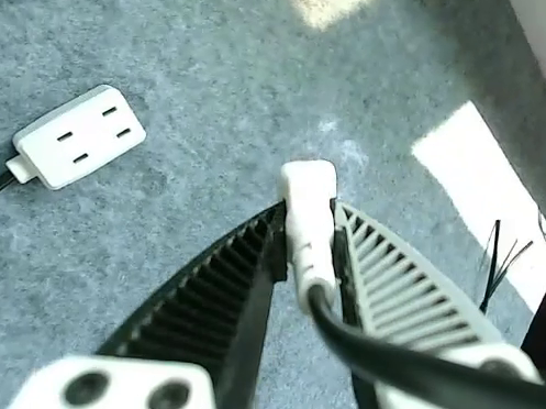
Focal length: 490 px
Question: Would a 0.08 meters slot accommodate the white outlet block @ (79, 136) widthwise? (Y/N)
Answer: Y.

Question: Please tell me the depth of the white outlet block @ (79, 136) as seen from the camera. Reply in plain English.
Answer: Close to 0.223 meters.

